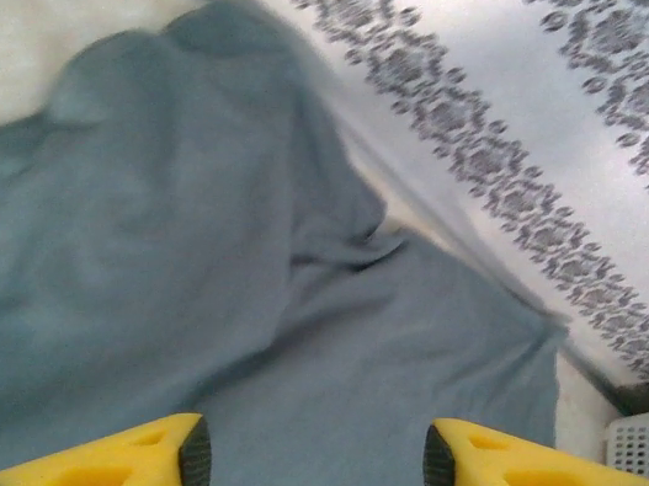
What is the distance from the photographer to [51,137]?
0.26 metres

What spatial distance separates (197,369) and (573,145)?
0.34 meters

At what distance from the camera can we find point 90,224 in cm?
27.4

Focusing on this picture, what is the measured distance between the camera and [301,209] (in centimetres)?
37.9

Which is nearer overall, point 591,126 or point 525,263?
point 591,126

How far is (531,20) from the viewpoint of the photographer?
1.084 feet

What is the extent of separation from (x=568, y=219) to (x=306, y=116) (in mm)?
269

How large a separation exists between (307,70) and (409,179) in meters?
0.14

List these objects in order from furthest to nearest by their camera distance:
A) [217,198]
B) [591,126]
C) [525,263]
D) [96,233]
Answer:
1. [525,263]
2. [591,126]
3. [217,198]
4. [96,233]

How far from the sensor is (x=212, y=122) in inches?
13.47

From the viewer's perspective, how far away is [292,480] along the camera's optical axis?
1.024 ft

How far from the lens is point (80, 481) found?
0.07 meters

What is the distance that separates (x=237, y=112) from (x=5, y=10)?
0.15 m

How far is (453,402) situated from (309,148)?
26.6 centimetres

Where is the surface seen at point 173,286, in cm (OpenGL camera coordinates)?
(-9.4, -2.7, -29.8)

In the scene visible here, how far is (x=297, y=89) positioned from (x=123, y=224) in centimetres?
18.5

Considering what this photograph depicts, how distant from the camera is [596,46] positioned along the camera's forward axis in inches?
13.02

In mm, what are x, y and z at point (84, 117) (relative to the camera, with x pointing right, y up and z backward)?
(-140, 73, -282)

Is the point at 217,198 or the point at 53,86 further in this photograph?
the point at 217,198

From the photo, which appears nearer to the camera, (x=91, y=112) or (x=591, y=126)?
(x=91, y=112)

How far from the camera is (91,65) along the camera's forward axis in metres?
0.29

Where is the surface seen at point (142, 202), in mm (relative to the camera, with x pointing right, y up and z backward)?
(-112, 25, -297)

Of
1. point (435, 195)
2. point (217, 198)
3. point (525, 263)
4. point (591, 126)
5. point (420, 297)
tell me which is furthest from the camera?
point (525, 263)
